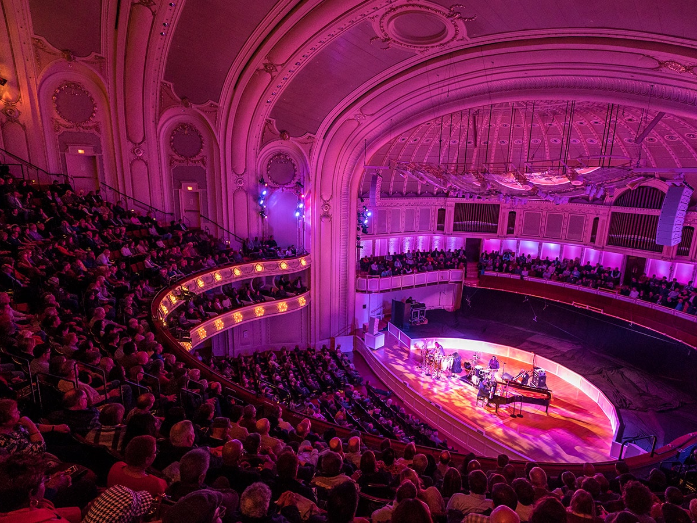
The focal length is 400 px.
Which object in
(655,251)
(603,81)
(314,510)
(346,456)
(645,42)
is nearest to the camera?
(314,510)

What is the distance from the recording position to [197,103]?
50.0 ft

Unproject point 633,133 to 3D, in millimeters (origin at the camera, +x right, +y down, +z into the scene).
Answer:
(11548, -5175, 15982)

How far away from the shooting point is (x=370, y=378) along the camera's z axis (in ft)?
58.3

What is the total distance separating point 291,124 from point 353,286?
813cm

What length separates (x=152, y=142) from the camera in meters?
15.0

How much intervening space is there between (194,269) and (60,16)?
833 cm

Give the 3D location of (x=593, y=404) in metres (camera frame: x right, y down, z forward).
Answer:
(9.04, 5.26, 14.60)

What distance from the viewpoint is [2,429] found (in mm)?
3005

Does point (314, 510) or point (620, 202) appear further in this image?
point (620, 202)

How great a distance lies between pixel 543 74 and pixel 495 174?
9.29 ft

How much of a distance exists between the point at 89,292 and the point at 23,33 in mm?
9972

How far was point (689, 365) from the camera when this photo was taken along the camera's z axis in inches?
576

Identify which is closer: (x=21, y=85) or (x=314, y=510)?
(x=314, y=510)

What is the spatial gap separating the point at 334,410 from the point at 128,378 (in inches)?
281

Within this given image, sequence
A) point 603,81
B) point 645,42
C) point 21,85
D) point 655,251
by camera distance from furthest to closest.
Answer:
point 655,251 → point 21,85 → point 603,81 → point 645,42

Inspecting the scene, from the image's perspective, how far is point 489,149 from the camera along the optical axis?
20.6 meters

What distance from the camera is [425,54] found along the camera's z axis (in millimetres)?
11945

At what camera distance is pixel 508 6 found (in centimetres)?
854

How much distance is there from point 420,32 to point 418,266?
43.8 feet

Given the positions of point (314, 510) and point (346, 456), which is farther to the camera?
point (346, 456)

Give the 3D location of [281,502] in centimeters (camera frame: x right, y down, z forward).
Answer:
(-52, 189, 315)

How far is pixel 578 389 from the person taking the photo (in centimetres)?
1567
